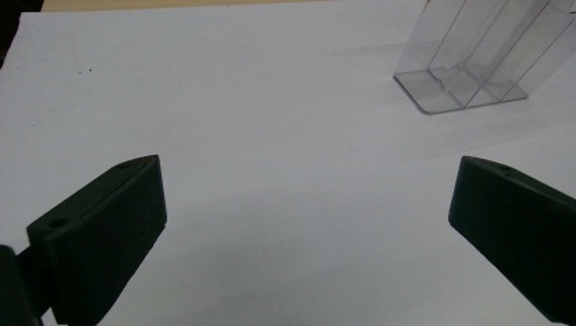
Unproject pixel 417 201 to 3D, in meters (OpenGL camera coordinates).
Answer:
(0.089, -0.026, -0.202)

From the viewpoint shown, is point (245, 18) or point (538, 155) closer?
point (538, 155)

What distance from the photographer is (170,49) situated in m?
0.279

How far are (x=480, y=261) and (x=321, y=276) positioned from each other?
0.331ft

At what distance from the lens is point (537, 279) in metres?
0.069

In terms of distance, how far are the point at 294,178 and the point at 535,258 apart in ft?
0.481

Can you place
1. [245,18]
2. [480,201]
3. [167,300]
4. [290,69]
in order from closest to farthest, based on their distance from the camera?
1. [480,201]
2. [167,300]
3. [290,69]
4. [245,18]

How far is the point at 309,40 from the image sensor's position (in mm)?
313

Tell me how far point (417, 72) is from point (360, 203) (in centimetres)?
14.1

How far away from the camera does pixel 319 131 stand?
0.768ft

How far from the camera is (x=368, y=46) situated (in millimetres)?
317

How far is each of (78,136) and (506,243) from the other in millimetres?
247

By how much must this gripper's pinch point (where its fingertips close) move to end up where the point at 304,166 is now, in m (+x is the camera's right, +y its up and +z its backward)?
(0.002, 0.000, -0.100)

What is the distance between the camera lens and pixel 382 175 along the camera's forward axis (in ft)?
0.698

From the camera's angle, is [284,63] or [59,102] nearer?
[59,102]

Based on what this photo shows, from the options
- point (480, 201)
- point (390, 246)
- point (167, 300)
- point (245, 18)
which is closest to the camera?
point (480, 201)

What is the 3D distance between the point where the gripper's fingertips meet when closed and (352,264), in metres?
0.088

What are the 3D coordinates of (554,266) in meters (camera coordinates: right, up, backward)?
(0.059, -0.023, -0.065)

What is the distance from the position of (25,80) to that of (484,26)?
1.126ft

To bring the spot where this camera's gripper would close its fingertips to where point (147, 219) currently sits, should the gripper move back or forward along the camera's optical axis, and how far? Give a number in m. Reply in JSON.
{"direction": "back", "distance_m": 0.034}

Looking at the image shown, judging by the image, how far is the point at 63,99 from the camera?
0.742ft

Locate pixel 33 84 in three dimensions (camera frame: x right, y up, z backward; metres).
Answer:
(-0.202, 0.062, -0.232)

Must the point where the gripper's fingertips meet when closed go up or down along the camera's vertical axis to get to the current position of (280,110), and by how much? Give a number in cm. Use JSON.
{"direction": "up", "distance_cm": 4.5}

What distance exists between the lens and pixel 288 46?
301mm

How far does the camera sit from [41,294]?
53mm

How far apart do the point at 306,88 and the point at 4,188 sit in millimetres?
222

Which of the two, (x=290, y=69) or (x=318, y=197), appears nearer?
(x=318, y=197)
